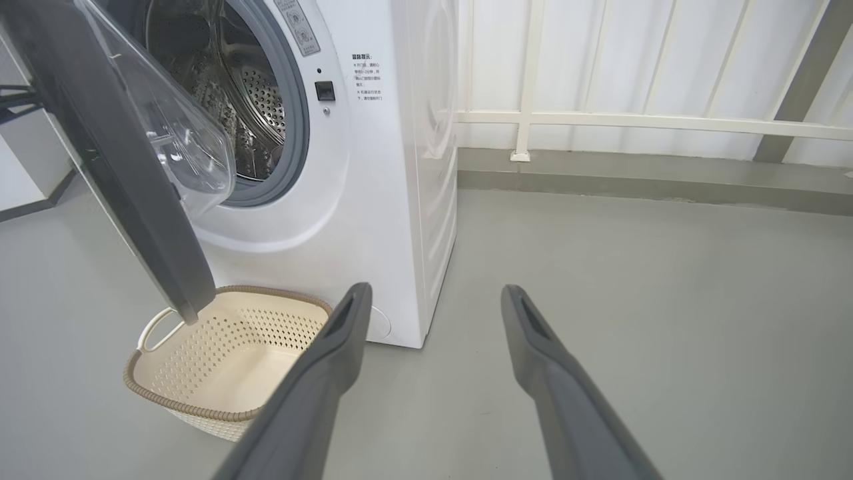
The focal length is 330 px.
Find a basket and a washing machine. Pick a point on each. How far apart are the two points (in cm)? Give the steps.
Basket: pixel (211, 371), depth ~ 58.9 cm
Washing machine: pixel (309, 92), depth ~ 38.3 cm
Offset across the image ~ 48.6 cm
Depth offset = 58.9 - 38.3 = 20.6 cm
Distance = sqrt(offset across the image**2 + depth offset**2) = sqrt(48.6**2 + 20.6**2) = 52.8 cm
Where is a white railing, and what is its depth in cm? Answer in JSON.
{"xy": [522, 117], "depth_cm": 112.0}
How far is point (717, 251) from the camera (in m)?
0.81
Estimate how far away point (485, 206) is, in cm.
107.6
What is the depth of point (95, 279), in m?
0.85
